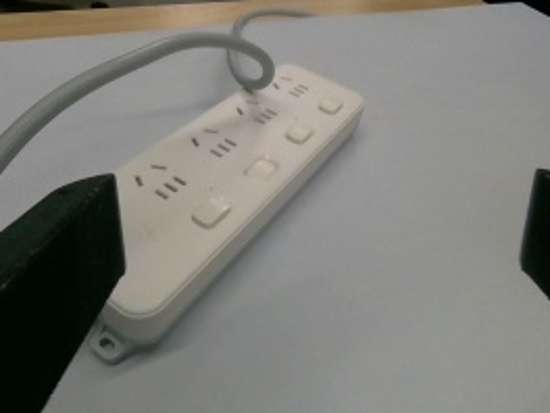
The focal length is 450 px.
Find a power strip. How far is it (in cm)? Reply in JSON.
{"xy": [215, 180], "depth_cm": 22.9}
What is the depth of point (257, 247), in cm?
23.8
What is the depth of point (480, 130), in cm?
36.5
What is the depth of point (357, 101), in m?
0.31
